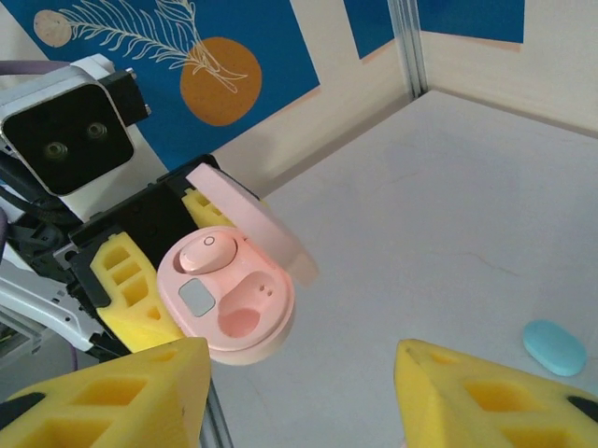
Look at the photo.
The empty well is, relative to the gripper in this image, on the left.
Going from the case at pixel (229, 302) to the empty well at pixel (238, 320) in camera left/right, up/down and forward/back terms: 0.4 cm right, 0.5 cm down and 0.3 cm back.
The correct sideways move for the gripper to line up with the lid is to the left.
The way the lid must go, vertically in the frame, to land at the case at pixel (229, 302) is down.
